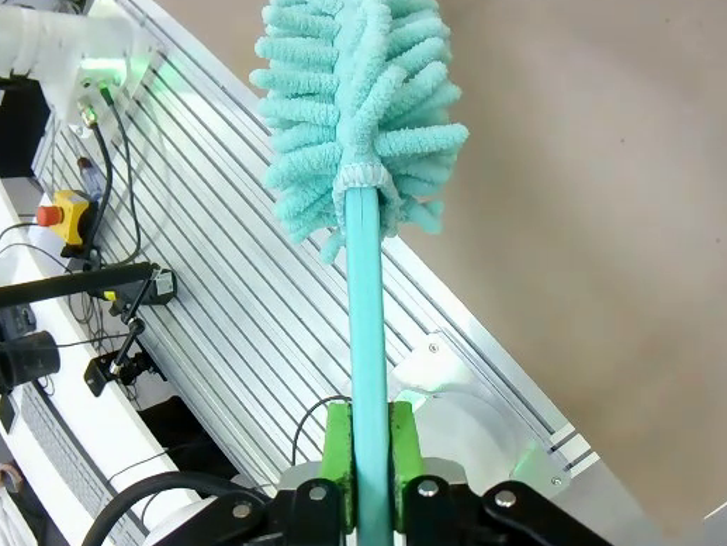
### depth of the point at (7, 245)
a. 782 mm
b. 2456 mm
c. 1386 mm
a.

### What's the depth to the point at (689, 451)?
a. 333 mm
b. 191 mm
a.

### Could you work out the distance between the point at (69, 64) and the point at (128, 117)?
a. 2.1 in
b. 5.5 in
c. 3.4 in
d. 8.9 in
b.

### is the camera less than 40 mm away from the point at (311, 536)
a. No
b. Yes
a.

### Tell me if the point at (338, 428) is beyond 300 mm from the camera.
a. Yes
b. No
b.

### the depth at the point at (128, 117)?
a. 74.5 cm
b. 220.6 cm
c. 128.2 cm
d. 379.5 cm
a.

